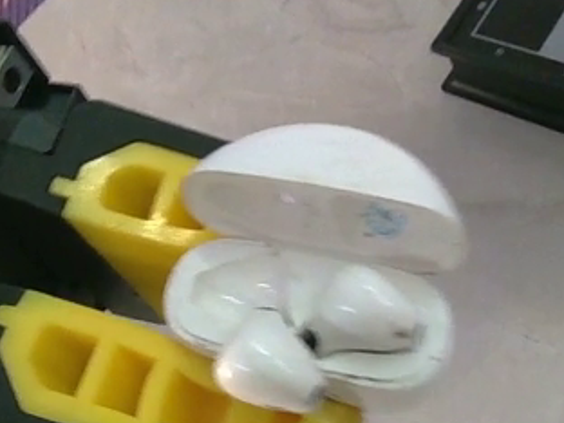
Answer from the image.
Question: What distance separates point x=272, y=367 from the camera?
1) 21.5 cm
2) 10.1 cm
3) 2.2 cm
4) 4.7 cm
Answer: 2)

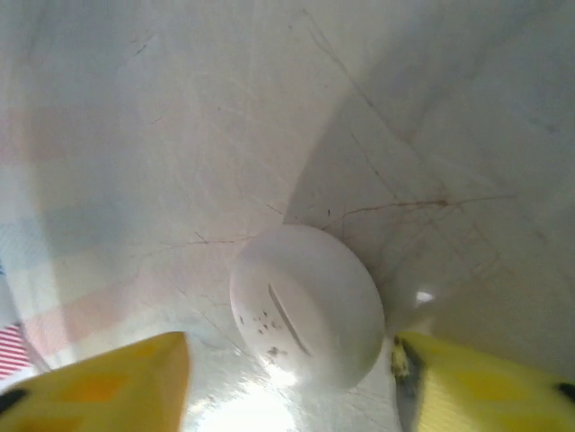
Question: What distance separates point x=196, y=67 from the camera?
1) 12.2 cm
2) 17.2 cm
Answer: 1)

